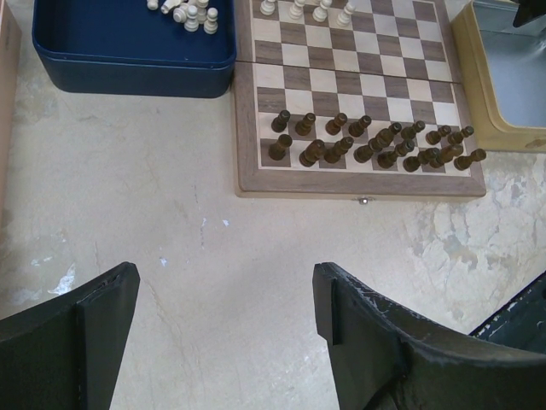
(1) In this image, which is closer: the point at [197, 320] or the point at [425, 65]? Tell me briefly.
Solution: The point at [197, 320], I think.
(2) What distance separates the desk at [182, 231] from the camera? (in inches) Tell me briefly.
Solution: The camera is 13.8 in from the desk at [182, 231].
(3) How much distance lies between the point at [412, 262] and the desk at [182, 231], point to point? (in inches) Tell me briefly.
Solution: About 9.9 in.
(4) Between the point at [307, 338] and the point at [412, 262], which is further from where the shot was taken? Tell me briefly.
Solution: The more distant is the point at [412, 262].
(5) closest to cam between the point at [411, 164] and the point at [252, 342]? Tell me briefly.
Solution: The point at [252, 342] is nearer.
